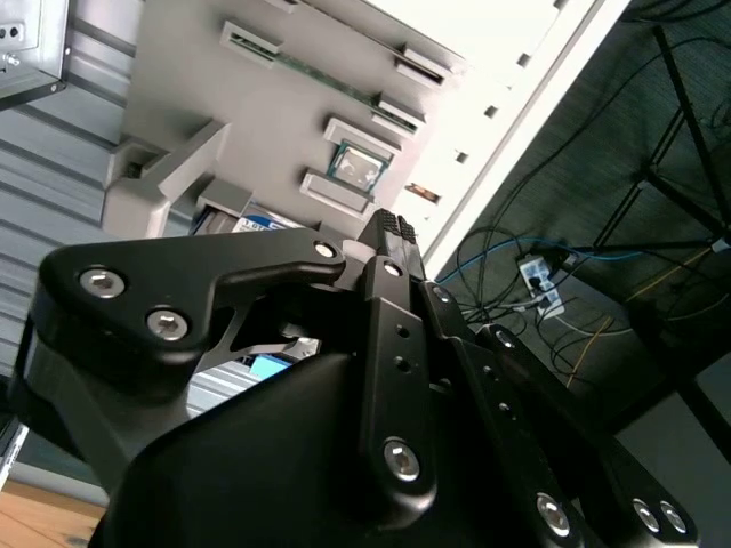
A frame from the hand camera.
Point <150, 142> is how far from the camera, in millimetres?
353 millimeters
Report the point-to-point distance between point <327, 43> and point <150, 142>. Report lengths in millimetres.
159 millimeters
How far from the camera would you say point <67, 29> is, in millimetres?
313 millimeters
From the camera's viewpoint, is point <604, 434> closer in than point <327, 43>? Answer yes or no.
yes
